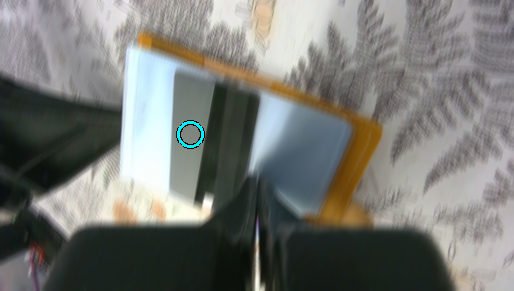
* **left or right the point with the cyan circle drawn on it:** left
